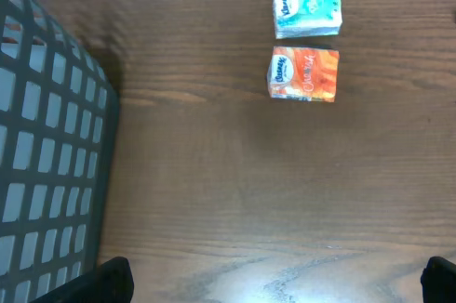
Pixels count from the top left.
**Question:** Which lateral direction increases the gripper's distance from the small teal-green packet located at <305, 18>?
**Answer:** Left.

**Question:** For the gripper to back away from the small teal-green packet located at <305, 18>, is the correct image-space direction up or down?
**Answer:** Down.

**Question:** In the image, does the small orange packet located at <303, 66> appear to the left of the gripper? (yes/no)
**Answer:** No.

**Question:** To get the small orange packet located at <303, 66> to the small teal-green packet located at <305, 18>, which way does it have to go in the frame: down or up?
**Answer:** Up.

